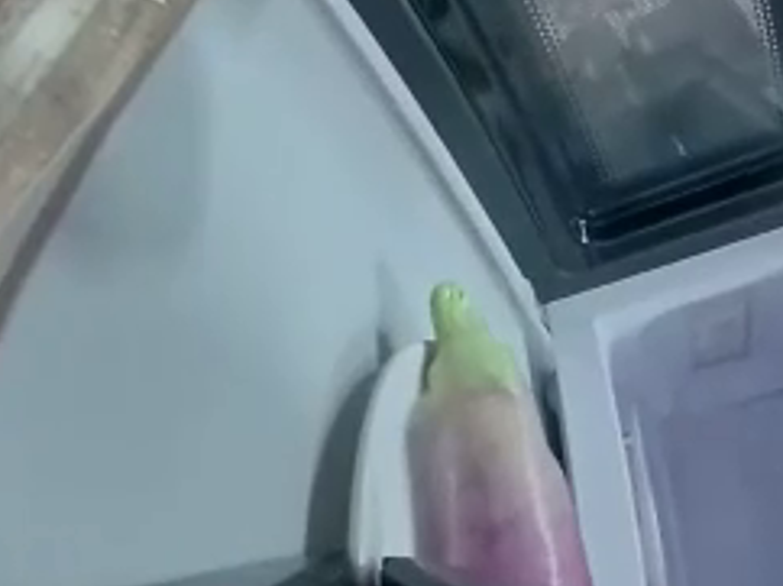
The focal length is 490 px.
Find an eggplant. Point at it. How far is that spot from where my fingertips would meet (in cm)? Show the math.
Where the fingertips would meet: pixel (348, 555), depth ≈ 10.7 cm
Eggplant: pixel (490, 464), depth ≈ 13.2 cm
Forward = object depth - fingertip depth = 13.2 - 10.7 = 2.5 cm
Right of the fingertips ≈ 3.8 cm
Down from the fingertips ≈ -1.4 cm
Total distance = √(forward² + right² + down²) = √(2.5² + 3.8² + (-1.4)²) = 4.8 cm
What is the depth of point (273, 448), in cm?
11.5
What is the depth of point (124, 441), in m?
0.083
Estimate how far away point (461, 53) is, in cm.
21.2
